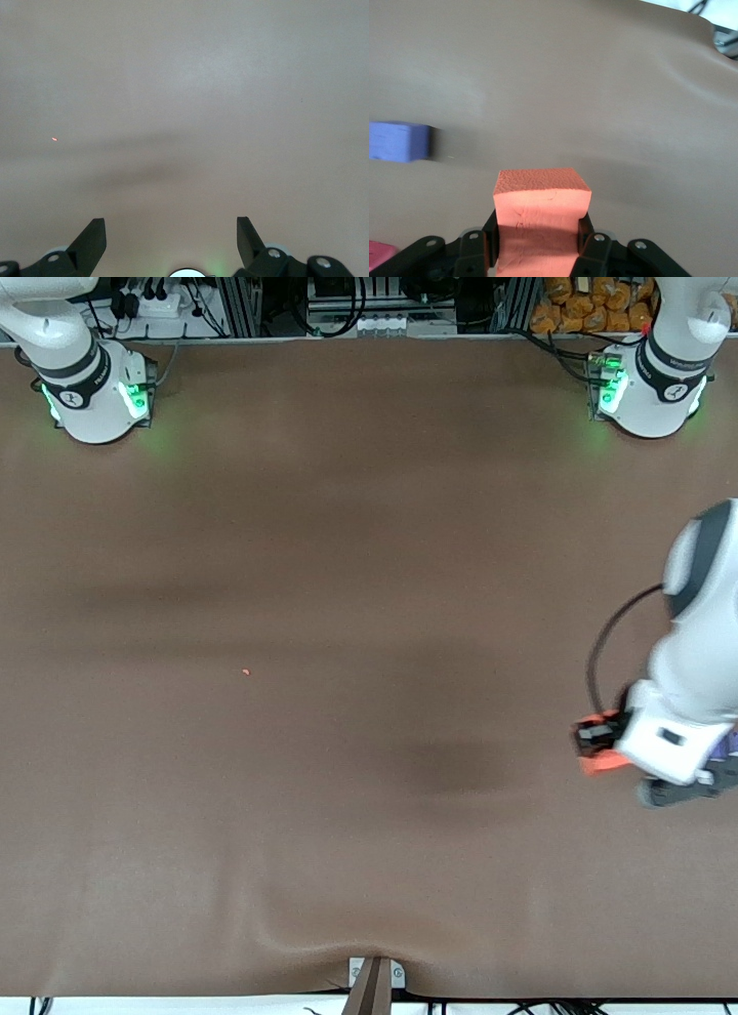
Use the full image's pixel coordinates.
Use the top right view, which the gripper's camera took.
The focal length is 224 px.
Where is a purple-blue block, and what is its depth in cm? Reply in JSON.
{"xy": [399, 142], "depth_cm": 34.5}
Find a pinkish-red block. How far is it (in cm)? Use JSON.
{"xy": [380, 254], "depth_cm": 39.7}
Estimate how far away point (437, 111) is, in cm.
39.9
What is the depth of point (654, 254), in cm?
10.0
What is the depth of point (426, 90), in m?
0.394
